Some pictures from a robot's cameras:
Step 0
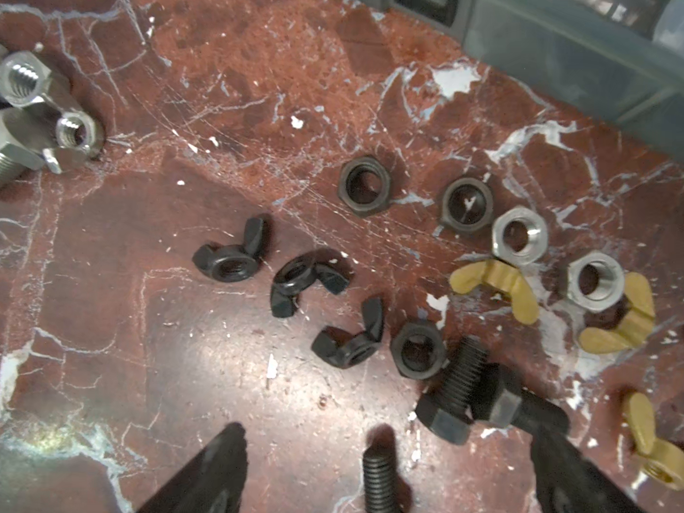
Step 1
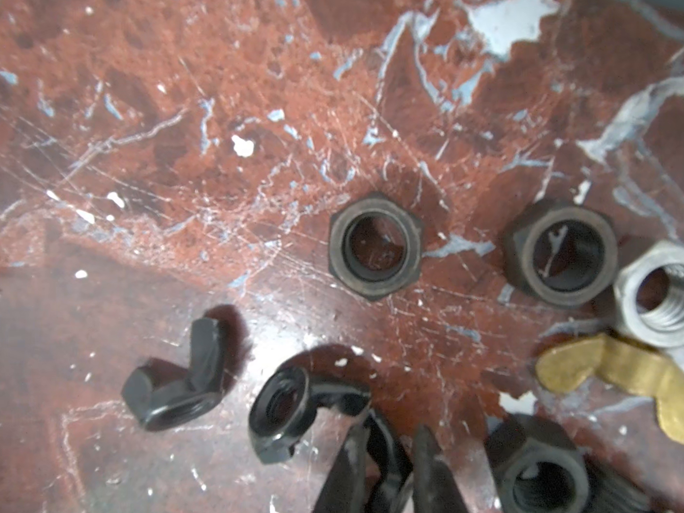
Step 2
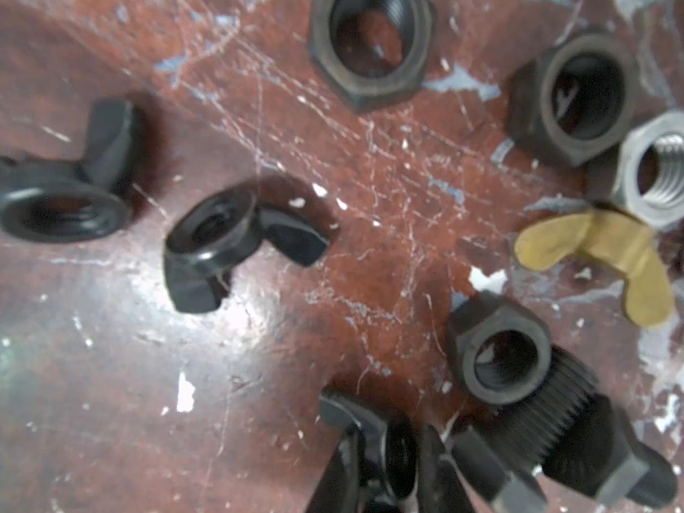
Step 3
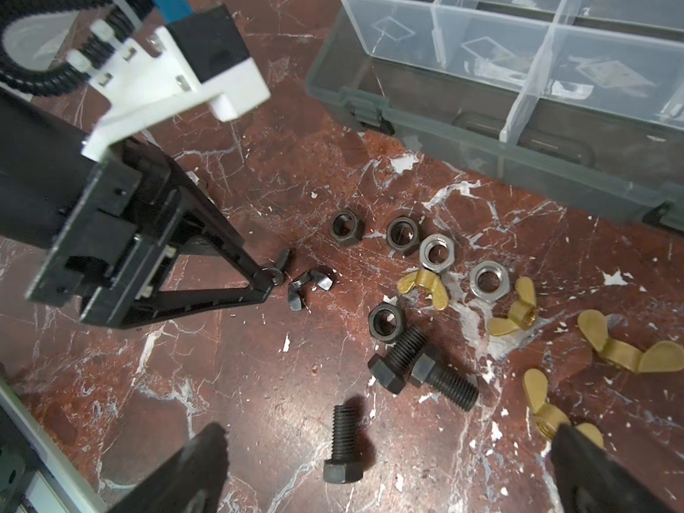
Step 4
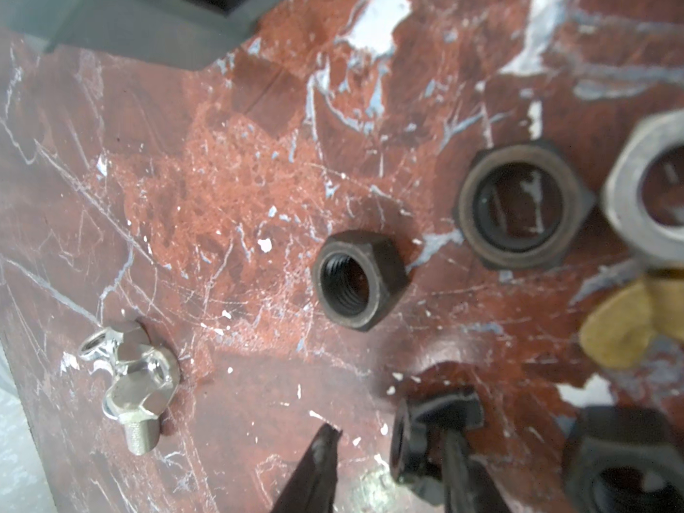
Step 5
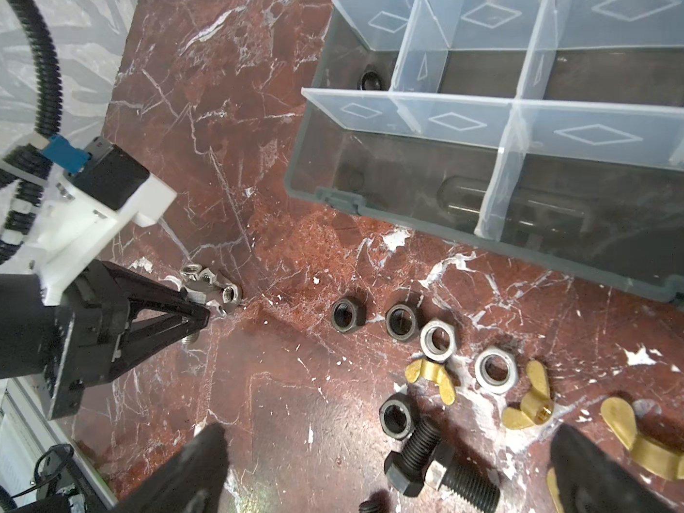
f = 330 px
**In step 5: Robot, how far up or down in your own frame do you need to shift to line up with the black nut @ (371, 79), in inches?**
3 inches up

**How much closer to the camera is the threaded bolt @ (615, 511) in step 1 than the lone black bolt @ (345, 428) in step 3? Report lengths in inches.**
5 inches

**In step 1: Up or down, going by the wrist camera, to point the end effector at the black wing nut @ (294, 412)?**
up

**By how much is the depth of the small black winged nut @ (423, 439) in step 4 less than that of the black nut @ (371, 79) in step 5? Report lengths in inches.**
7 inches

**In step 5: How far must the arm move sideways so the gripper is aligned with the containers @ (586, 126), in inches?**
4 inches right

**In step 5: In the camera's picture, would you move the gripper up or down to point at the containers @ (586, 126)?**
up

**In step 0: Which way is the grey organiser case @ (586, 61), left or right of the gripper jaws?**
right

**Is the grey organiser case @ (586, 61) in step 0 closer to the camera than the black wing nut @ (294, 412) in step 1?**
no

